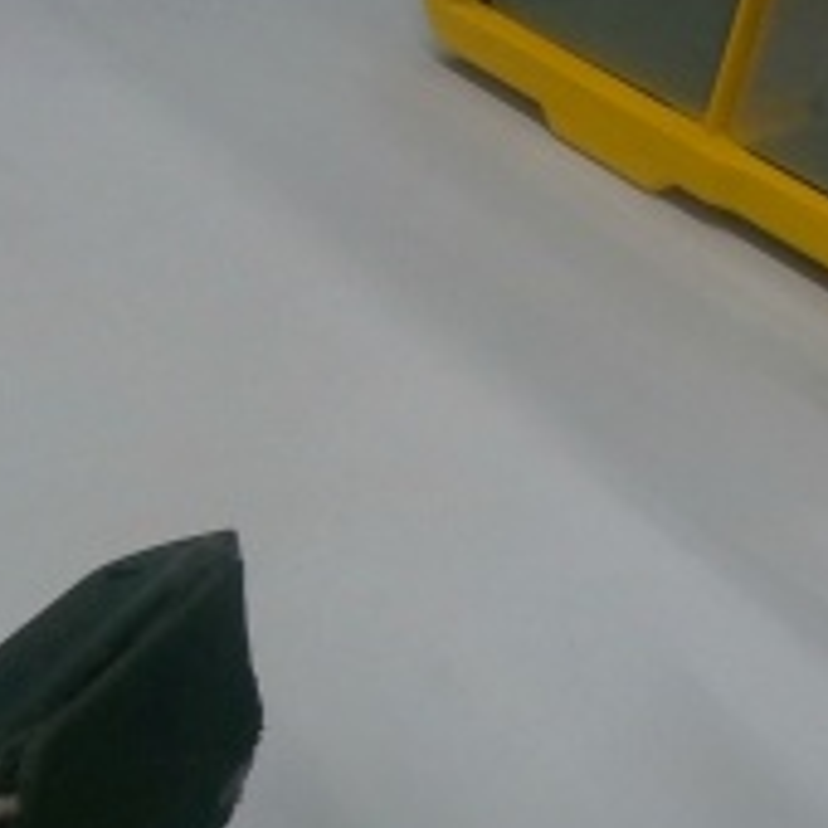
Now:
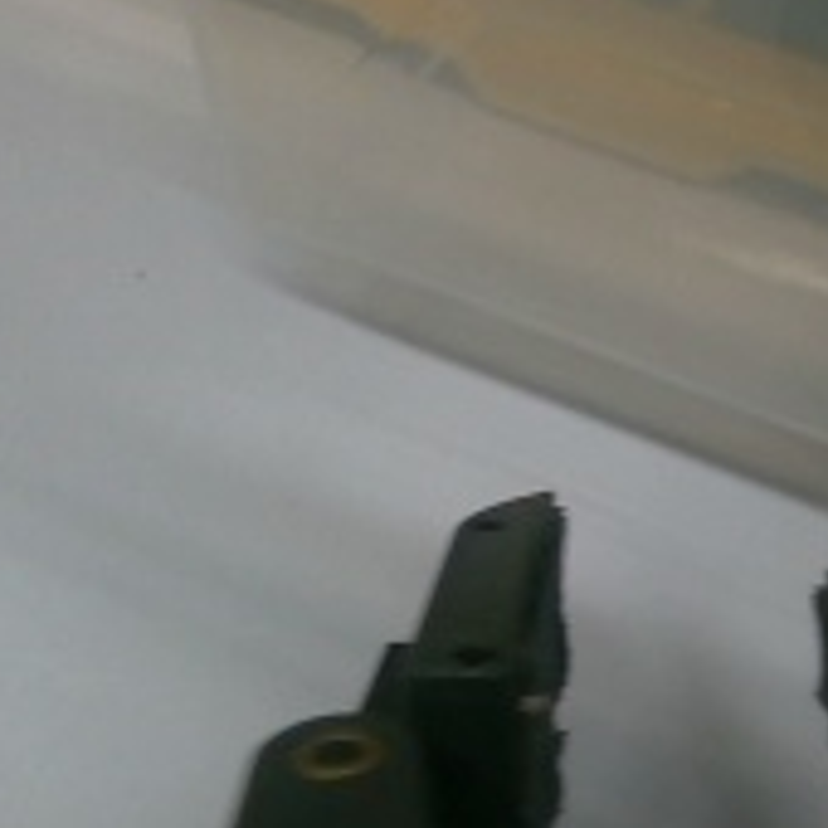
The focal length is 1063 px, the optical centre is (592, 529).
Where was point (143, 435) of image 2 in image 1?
[803, 540]
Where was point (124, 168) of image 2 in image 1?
[778, 382]
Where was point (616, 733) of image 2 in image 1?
out of view
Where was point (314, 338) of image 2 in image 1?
out of view
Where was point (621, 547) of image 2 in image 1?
out of view
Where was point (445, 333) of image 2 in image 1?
out of view
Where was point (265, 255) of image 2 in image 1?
out of view
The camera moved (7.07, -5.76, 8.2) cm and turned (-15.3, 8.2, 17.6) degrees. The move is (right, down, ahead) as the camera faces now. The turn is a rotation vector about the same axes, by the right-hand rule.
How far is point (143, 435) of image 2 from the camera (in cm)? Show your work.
Match in image 1: (803, 540)
Lens distortion: small
Corrected for the turn = (803, 540) rotated by (15.3, -8.2, -17.6) degrees = (604, 213)
Shift in x = 604 - 143 = 461 px
Pixels from centre = 604 - 592 = 12 px
Depth = (focal length * move right - pixels from centre * move ahead) / shift = (1063 * 7.07 - 12 * 8.2) / 461 = (7515.41 - 98.4) / 461 = 7417.01 / 461 = 16.1 cm
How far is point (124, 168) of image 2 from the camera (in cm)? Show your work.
Match in image 1: (778, 382)
Lens distortion: small
Corrected for the turn = (778, 382) rotated by (15.3, -8.2, -17.6) degrees = (532, 51)
Shift in x = 532 - 124 = 408 px
Pixels from centre = 532 - 592 = -60 px
Depth = (focal length * move right - pixels from centre * move ahead) / shift = (1063 * 7.07 - (-60) * 8.2) / 408 = (7515.41 - (-492)) / 408 = 8007.41 / 408 = 19.6 cm
